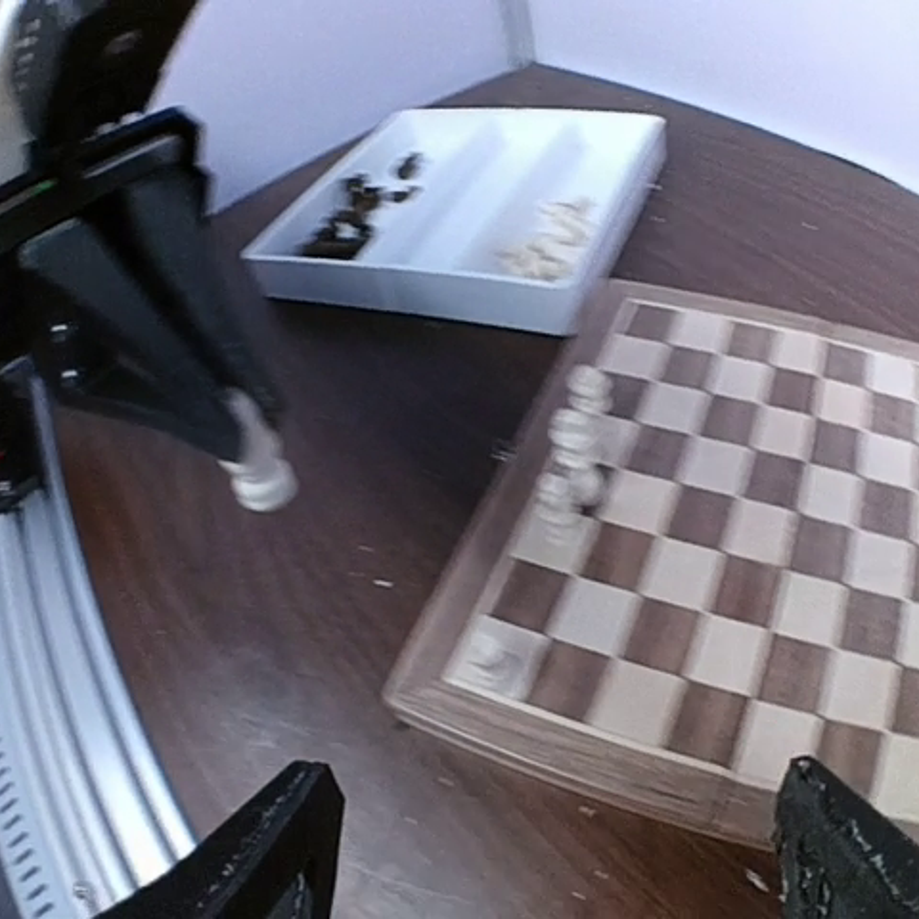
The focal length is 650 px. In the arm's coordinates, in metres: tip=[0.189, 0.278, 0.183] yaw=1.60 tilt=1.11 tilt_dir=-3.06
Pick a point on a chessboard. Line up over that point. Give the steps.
Chessboard: pixel (810, 569)
Where the gripper would land: (605, 865)
Offset right in the picture ≈ 0.098 m
Offset up in the picture ≈ 0.114 m
Picture right, in the arm's axes = (cos(yaw), sin(yaw)) = (cos(1.60), sin(1.60)) = (-0.029, 1.000)
Picture up, in the arm's axes = (-sin(yaw), cos(yaw)) = (-1.000, -0.029)
Move = offset right × picture right + offset up × picture up = 0.098 × (-0.029, 1.000) + 0.114 × (-1.000, -0.029) = (-0.117, 0.095) m
Target = tip + move = (0.189, 0.278) + (-0.117, 0.095) = (0.072, 0.373) m
Length of the move = √((-0.117)² + 0.095²) = 0.151 m
Lined up before moving (within 0.02 m)? 0.151 ≥ 0.02, so no
